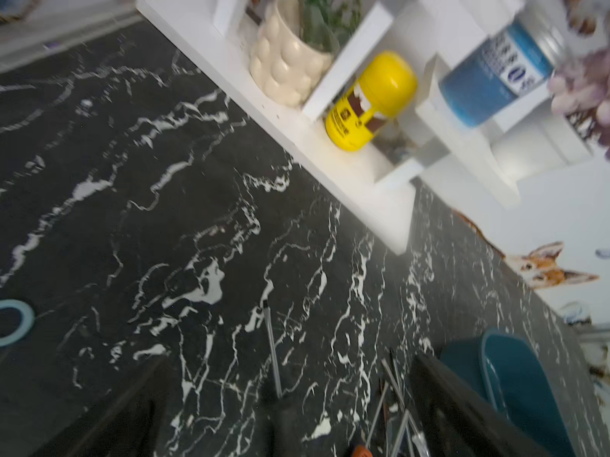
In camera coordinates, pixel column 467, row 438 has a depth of 8 cm.
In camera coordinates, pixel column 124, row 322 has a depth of 19 cm.
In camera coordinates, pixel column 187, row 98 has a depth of 30 cm.
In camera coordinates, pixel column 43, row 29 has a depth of 24 cm.
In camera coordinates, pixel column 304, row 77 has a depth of 33 cm.
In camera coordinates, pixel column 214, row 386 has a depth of 21 cm.
